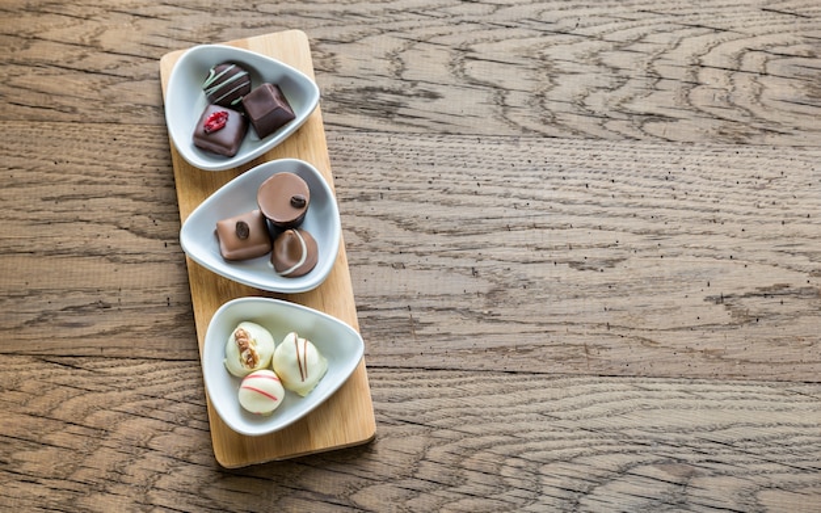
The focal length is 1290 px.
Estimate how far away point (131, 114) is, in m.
0.857
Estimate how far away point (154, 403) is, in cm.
82.4
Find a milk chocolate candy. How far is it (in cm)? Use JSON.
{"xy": [243, 236], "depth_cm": 79.6}
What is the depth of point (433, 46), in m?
0.867
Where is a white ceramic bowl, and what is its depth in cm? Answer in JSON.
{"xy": [247, 202], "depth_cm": 81.8}
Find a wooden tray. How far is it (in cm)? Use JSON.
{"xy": [325, 298], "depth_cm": 81.9}
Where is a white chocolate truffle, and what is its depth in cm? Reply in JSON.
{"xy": [299, 364], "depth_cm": 77.7}
